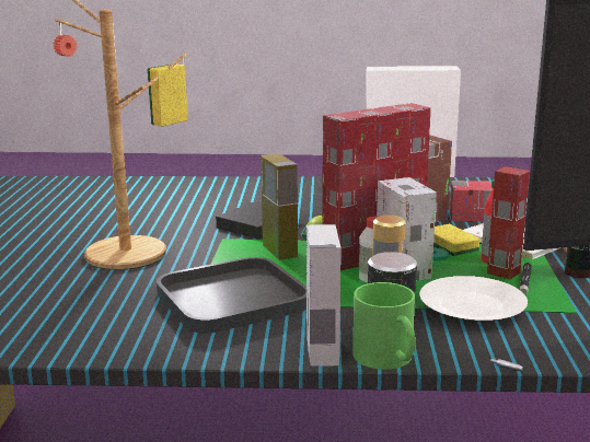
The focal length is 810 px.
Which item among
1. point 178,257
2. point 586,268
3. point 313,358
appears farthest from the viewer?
point 178,257

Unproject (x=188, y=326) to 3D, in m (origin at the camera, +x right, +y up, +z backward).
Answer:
(-0.165, -0.164, -1.250)

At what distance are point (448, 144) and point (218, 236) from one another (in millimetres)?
513

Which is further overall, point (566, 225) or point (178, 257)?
point (178, 257)

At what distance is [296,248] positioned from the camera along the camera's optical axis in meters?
1.529

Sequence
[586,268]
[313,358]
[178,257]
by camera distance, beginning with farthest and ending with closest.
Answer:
[178,257]
[586,268]
[313,358]

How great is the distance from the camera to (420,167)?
1.503 m

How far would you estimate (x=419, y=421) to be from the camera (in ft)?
7.361

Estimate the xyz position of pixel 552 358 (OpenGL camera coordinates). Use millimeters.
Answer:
(371, -198, -1162)

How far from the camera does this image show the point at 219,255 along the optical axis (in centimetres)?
154.9

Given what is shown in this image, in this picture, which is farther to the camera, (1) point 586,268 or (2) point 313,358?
(1) point 586,268

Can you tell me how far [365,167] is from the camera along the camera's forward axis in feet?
4.700

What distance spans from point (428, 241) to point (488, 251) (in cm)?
12.0

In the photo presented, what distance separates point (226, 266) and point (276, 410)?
96.8 centimetres

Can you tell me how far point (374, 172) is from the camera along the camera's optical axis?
4.748 ft

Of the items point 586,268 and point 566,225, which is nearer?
point 566,225

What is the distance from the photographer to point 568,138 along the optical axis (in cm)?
114.3

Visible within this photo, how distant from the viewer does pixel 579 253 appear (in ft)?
4.658

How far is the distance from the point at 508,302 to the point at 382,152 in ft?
1.128

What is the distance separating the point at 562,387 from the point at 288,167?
61.5 cm

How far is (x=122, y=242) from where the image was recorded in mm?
1538

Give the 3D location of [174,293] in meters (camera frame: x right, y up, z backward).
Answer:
(-0.206, -0.124, -1.374)

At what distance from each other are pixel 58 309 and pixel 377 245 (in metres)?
0.537
